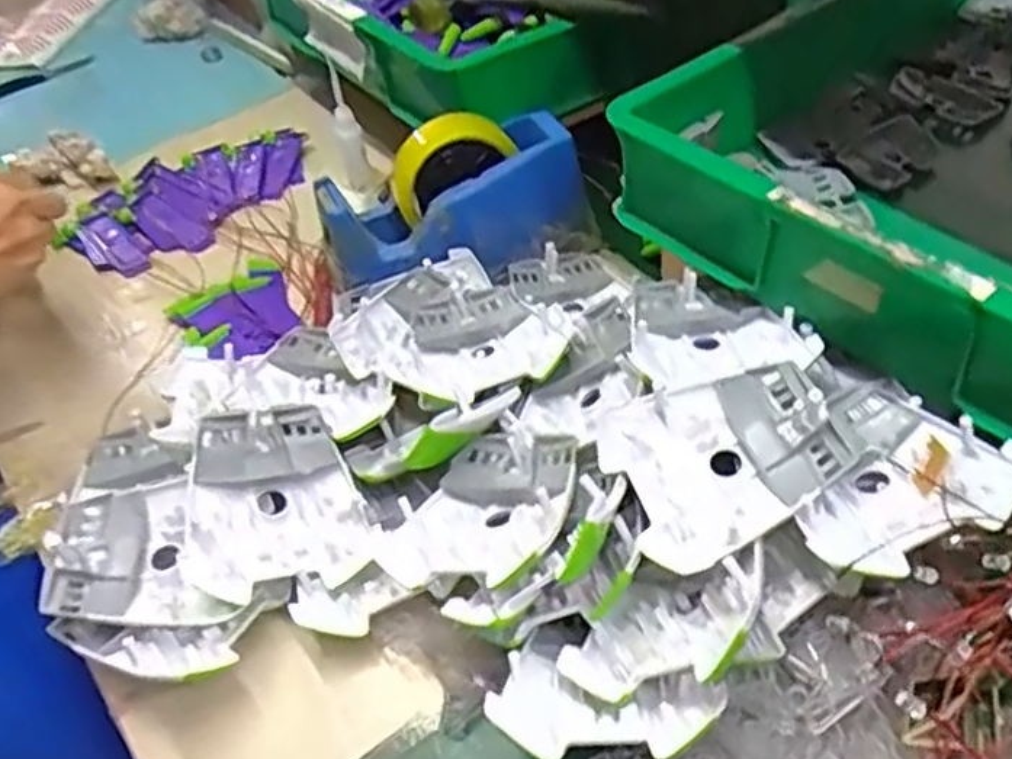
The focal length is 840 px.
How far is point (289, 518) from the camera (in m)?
0.461
